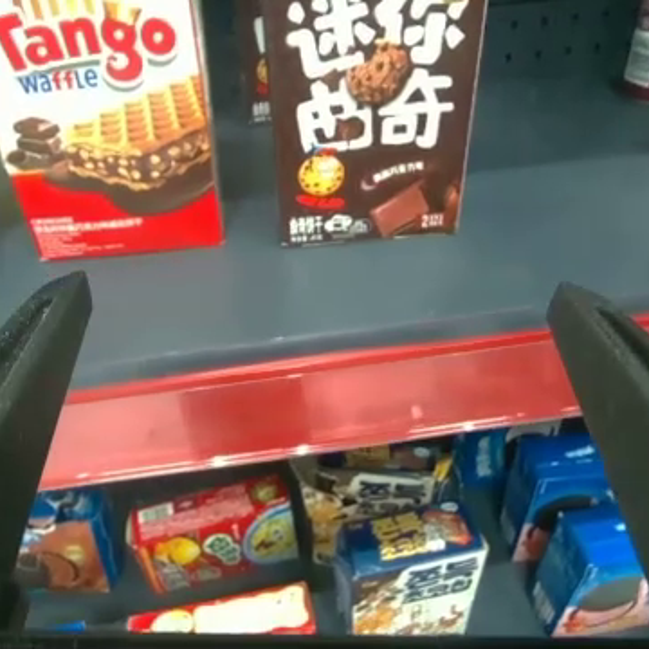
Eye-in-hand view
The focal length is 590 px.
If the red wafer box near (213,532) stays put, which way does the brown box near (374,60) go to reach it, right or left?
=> left
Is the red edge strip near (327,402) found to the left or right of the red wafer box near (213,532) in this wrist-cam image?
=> right
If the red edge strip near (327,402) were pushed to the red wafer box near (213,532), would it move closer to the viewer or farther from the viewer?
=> farther
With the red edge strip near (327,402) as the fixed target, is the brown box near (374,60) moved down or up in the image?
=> down
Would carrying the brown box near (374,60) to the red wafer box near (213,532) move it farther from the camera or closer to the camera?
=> farther
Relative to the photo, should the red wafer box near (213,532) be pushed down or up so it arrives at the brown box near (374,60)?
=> up
